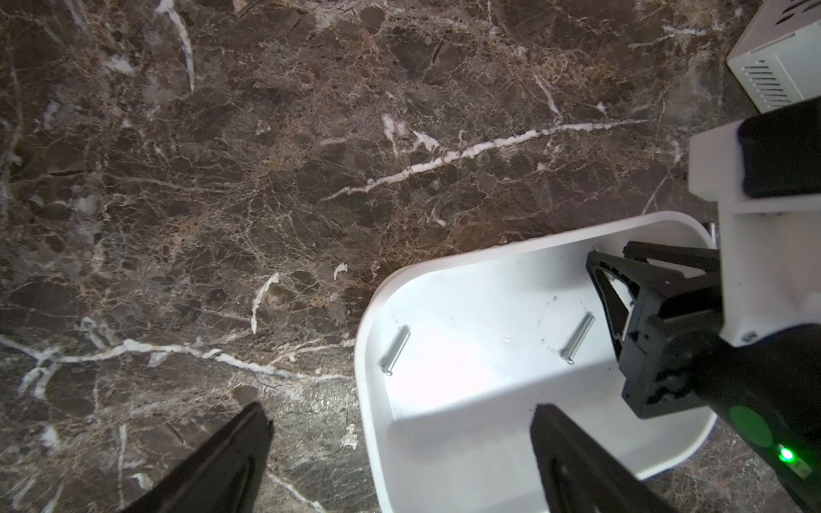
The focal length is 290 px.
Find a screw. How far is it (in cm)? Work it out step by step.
Location: (568, 351)
Endpoints: (565, 361), (589, 312)
Span in pixels = √((589 − 565)² + (361 − 312)²) = 55 px
True span ≈ 4.4 cm
Distance from the camera = focal length × true span ÷ span in pixels = 290 × 4.4 ÷ 55 = 23.2 cm
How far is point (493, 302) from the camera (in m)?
0.229
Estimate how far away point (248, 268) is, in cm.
19.3
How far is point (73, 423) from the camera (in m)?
0.180
